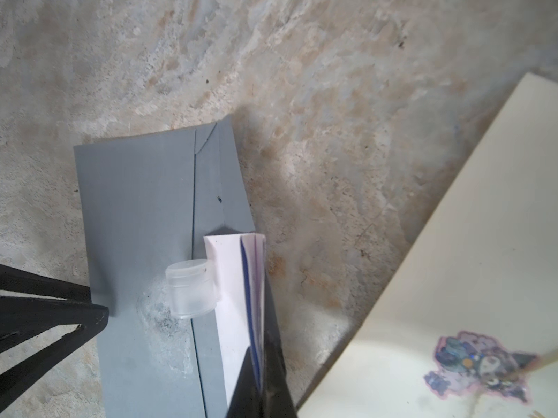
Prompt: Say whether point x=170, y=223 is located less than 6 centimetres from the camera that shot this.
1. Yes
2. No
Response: 2

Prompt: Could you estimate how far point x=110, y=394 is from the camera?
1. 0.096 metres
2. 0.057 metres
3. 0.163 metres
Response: 3

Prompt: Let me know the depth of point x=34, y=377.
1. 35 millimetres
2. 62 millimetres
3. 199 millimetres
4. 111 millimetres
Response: 4

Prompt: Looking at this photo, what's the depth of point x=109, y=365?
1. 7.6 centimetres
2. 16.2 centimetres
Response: 2

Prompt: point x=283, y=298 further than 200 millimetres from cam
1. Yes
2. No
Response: 2

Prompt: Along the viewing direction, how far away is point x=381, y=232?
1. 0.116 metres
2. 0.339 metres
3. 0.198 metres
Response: 1

